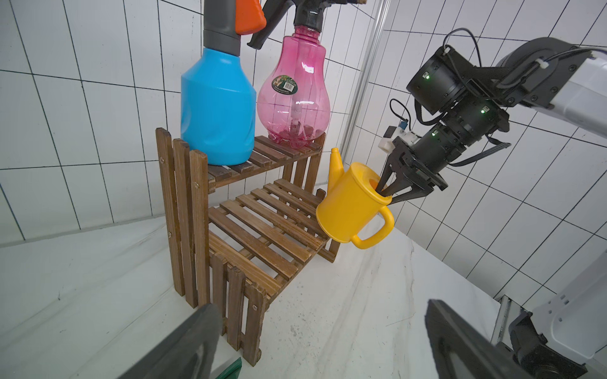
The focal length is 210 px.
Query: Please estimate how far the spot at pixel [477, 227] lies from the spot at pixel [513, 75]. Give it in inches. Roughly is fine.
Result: ~22 in
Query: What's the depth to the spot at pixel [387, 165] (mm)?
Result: ~337 mm
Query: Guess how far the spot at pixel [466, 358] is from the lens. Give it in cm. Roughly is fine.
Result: ~7 cm
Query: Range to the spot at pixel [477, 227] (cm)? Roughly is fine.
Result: ~66 cm
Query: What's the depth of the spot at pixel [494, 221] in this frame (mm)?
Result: ~627 mm
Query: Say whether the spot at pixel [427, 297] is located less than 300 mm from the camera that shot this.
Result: no
